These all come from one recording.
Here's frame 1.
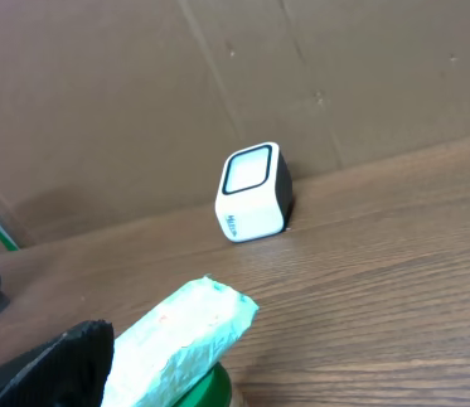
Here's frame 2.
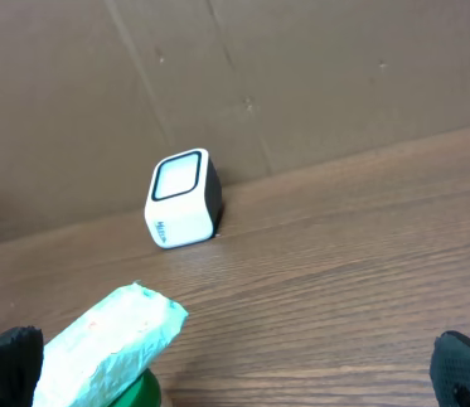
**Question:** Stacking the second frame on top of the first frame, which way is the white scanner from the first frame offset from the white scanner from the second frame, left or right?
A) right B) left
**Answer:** A

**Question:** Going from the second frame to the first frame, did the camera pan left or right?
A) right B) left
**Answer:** B

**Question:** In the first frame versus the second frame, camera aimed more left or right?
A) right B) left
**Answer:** B

